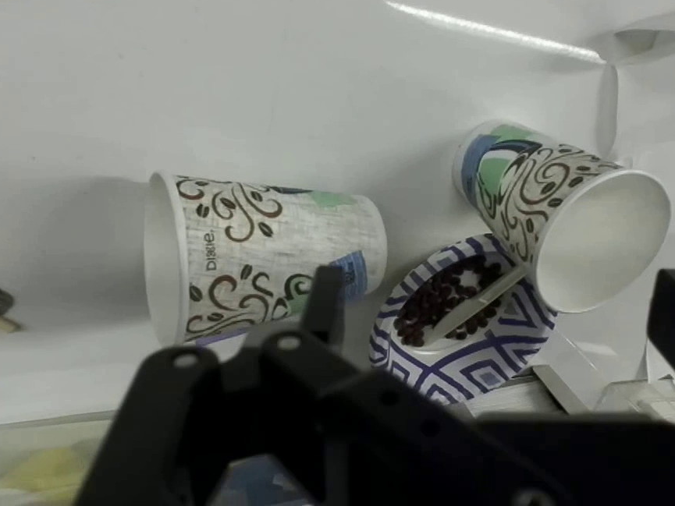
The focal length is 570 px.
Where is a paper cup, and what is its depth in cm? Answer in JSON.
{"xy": [243, 238], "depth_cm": 26.8}
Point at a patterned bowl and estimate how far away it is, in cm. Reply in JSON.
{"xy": [454, 370], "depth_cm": 45.2}
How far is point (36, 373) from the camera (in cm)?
33.5
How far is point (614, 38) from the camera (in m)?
0.376
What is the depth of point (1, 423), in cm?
34.3
